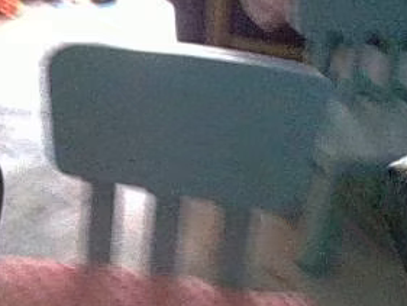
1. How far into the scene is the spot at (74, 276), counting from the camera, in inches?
31.0in.
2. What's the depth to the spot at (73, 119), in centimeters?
79.3cm.
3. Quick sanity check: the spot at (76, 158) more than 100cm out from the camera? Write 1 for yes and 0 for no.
0
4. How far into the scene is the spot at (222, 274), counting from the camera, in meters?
0.824m.
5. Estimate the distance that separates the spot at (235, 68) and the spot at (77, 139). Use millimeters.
239mm.
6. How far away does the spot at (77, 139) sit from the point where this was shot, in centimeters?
80.3cm.
